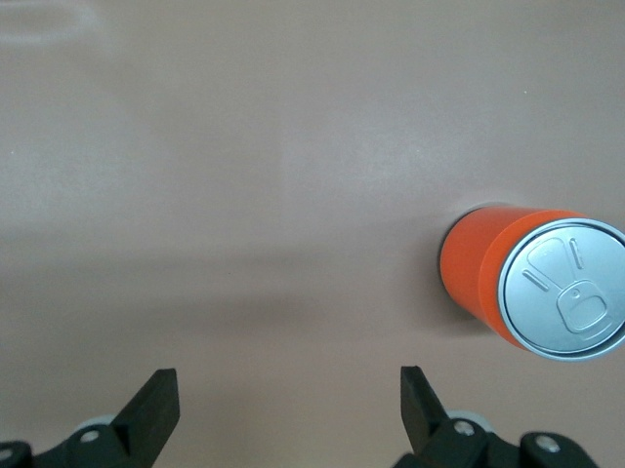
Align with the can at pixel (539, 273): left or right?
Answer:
Right
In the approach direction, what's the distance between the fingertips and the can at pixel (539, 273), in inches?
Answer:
9.9 inches
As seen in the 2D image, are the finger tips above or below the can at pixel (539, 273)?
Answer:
Below
